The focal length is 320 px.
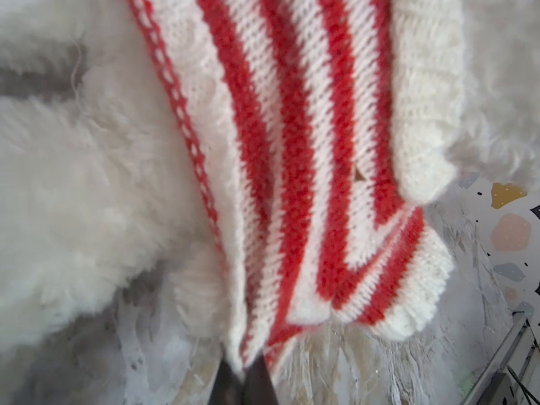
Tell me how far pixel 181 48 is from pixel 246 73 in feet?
0.052

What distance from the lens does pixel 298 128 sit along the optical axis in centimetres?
8.1

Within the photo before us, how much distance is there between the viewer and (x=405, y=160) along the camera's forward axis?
0.089 meters

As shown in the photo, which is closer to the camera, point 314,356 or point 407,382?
point 314,356

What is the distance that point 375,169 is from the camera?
0.297ft

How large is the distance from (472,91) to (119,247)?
4.19 inches

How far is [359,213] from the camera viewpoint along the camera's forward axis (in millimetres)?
93

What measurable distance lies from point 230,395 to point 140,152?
0.205ft

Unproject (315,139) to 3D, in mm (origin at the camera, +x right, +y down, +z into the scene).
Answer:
(11, -15, 82)

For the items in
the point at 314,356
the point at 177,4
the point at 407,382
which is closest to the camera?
the point at 177,4

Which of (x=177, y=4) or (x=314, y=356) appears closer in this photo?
(x=177, y=4)

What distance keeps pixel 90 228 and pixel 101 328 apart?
5.4 cm

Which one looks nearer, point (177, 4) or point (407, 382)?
point (177, 4)

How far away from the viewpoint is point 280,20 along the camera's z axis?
75 millimetres

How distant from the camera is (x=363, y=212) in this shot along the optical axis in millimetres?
93

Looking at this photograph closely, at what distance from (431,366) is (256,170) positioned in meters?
0.304

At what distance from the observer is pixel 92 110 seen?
88 millimetres

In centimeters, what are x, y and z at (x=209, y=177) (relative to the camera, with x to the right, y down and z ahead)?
(-1.5, -0.6, 7.9)

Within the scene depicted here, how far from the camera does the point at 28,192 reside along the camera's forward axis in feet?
0.271

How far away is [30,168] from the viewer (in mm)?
83

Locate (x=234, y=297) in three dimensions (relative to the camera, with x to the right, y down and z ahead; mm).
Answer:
(-9, 22, 84)

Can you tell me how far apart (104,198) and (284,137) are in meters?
0.054

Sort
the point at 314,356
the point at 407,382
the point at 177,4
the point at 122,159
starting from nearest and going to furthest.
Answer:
1. the point at 177,4
2. the point at 122,159
3. the point at 314,356
4. the point at 407,382
